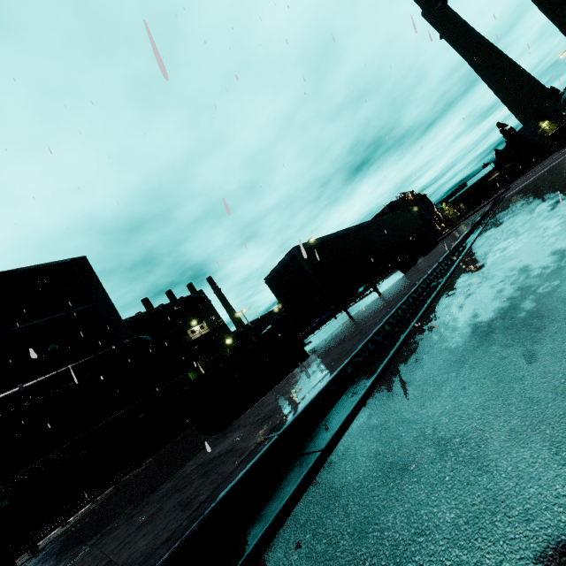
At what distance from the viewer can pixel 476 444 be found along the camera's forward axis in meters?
1.35

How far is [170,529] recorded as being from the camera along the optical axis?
7.13ft

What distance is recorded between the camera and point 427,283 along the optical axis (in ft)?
20.2

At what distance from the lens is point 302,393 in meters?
3.58

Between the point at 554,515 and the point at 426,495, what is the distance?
489mm

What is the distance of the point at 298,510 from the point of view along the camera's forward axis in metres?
1.81

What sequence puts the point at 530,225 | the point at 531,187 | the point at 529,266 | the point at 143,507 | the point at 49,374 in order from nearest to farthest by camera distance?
the point at 529,266 → the point at 143,507 → the point at 530,225 → the point at 531,187 → the point at 49,374

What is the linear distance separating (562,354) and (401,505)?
1.18m

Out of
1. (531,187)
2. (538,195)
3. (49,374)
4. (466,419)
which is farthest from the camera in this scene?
(49,374)

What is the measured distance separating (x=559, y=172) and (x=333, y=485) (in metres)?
16.2

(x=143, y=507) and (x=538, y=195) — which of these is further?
(x=538, y=195)

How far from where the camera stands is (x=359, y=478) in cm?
170

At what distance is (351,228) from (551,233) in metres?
11.4

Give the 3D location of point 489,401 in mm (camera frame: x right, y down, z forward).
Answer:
(1148, 656, 1573)

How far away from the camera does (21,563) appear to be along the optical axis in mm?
7285

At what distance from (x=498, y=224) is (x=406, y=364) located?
8.98m

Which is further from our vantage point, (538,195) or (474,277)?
(538,195)

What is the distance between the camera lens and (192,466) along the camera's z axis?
12.9ft

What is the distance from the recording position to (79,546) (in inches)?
263

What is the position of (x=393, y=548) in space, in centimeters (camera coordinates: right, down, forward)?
(45, 107, 113)

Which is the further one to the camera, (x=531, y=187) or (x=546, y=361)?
(x=531, y=187)

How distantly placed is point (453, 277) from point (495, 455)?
5.32 metres

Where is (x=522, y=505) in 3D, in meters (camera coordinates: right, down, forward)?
(0.82, 0.76, 0.97)
